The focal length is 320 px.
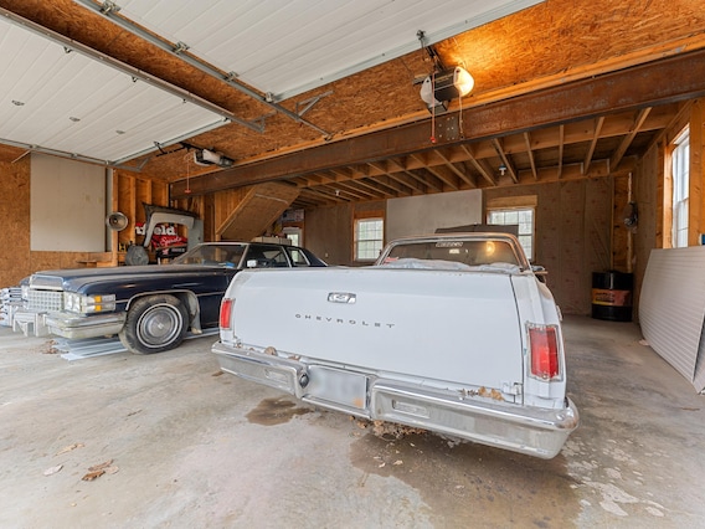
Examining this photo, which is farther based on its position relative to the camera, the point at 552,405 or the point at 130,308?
the point at 130,308

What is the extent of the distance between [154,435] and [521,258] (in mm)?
3471

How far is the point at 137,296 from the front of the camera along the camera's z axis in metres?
3.69

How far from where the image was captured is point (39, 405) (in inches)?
97.0

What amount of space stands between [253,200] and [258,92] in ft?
13.3

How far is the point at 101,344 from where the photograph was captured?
4.10 metres

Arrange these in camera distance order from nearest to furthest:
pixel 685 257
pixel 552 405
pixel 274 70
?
pixel 552 405, pixel 274 70, pixel 685 257

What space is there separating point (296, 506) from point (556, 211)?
8.86m

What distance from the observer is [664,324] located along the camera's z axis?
14.6 ft

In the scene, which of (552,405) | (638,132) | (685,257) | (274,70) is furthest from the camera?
(638,132)

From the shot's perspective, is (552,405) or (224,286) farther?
(224,286)

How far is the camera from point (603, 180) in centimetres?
780

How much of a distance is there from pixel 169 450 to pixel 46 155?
26.4 feet

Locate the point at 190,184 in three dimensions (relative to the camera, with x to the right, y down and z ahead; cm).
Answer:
(-412, -202, 800)

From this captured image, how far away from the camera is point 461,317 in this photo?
5.37ft

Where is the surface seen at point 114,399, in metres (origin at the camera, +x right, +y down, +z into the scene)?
(-2.01, 1.13, 2.62)

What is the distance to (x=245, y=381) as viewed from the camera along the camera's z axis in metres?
3.09

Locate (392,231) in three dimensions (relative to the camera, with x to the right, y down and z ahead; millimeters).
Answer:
(1227, -1035, 10314)

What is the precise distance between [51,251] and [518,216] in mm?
11094

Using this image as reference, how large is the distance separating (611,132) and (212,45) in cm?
587

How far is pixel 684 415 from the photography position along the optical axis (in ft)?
8.86

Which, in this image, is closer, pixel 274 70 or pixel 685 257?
pixel 274 70

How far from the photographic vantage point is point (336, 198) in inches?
409
